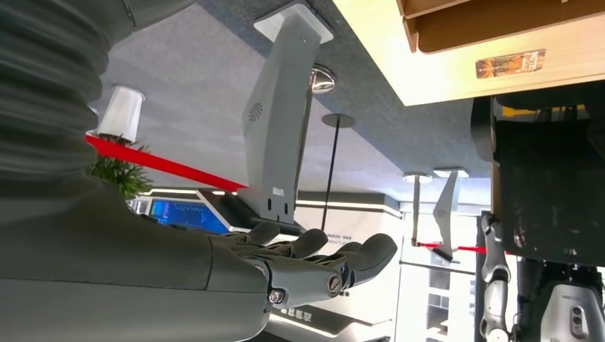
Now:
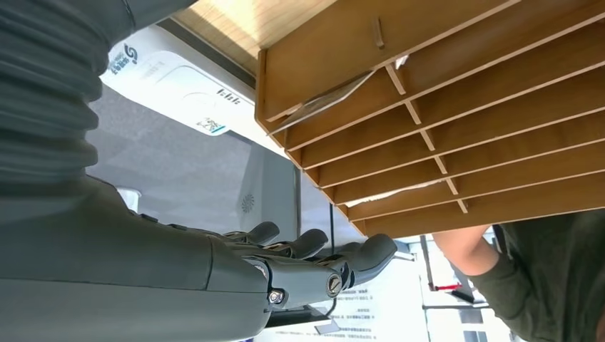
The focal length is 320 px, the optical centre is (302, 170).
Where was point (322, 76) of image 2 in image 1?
out of view
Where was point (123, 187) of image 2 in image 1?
[125, 87]
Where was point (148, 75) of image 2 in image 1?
out of view
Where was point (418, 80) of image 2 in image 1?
out of view
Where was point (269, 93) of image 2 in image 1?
out of view
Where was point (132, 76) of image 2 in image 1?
out of view
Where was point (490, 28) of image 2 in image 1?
out of view
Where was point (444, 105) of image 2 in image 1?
out of view
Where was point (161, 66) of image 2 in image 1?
out of view
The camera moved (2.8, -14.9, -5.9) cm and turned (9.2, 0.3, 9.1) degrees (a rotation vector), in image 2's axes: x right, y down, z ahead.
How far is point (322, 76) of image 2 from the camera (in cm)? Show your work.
Same point in image 1: out of view, so can't triangulate
Depth by eye ≈ 21.2 cm
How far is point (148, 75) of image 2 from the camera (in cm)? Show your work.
Same point in image 1: out of view, so can't triangulate
Depth by eye ≈ 24.6 cm
